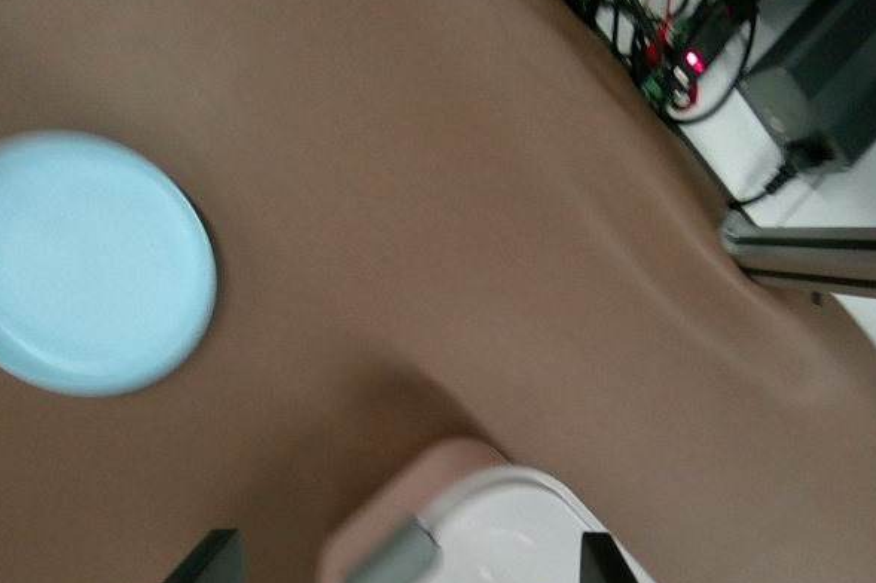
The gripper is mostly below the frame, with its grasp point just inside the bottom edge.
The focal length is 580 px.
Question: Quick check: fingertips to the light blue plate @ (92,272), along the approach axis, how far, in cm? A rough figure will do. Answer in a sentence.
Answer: The remaining forward travel before the fingers are even with the light blue plate @ (92,272) is 28 centimetres.

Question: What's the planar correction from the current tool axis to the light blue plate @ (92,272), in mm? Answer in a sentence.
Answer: The alignment correction needed for the light blue plate @ (92,272) in the tool frame is 258 millimetres left and 93 millimetres up.

